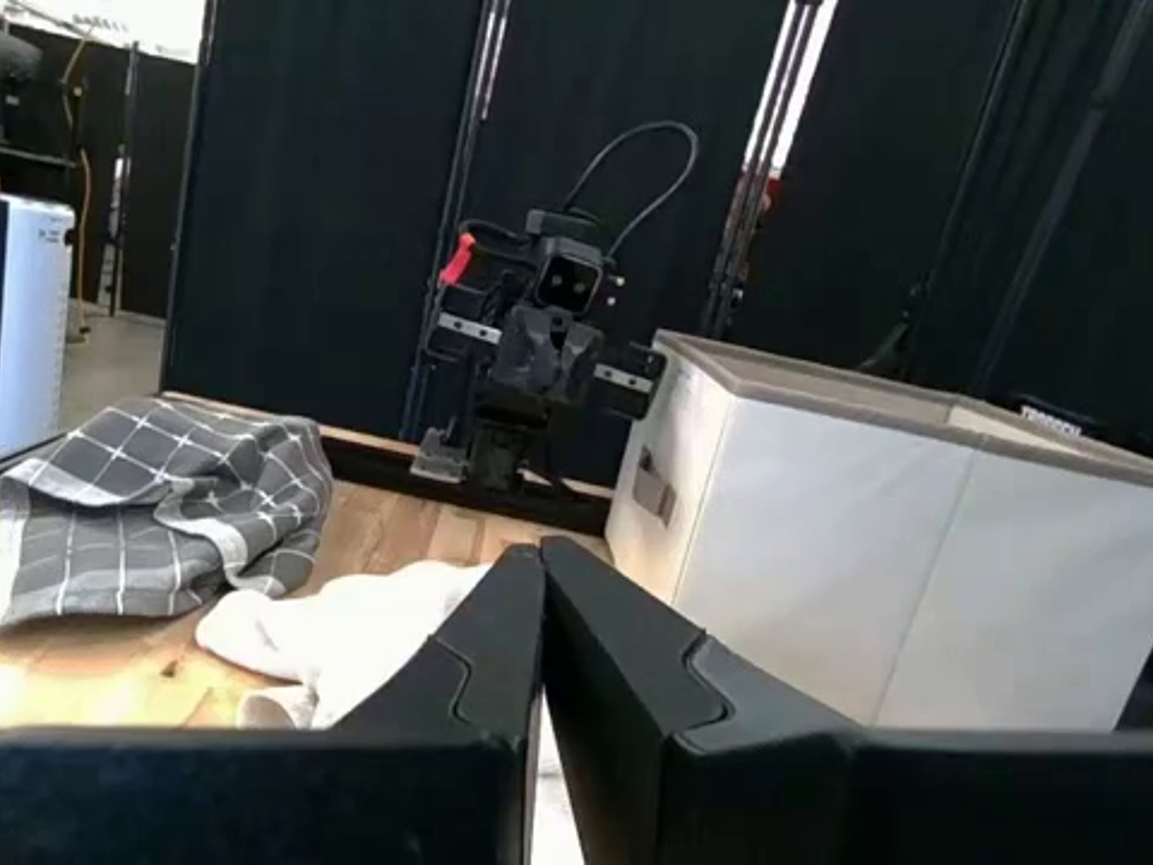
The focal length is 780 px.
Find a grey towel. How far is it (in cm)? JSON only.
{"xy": [164, 508], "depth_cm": 51.9}
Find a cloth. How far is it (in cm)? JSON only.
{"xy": [327, 640], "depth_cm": 44.7}
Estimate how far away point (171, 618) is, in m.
0.46
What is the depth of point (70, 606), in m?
0.41
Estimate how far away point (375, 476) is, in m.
0.81
